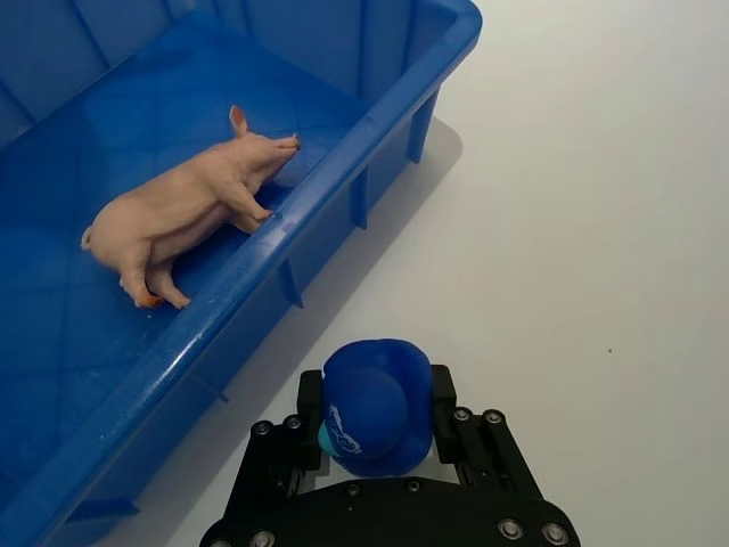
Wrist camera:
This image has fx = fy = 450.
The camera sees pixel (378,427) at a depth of 14.1cm.
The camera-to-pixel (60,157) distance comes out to 21.1cm.
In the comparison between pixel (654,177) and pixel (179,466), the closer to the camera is pixel (179,466).
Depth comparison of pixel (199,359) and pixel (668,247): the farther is pixel (668,247).
